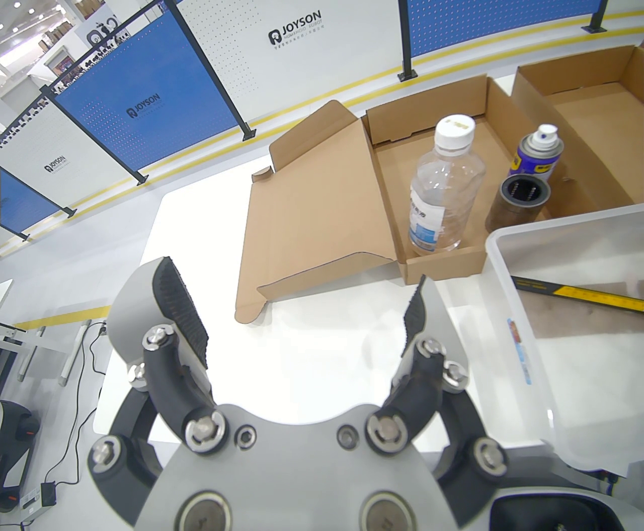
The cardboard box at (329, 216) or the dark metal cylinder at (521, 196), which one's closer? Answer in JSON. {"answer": "dark metal cylinder"}
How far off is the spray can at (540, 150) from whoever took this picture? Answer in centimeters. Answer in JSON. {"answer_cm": 24.8}
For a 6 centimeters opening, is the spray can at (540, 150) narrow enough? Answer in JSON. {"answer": true}
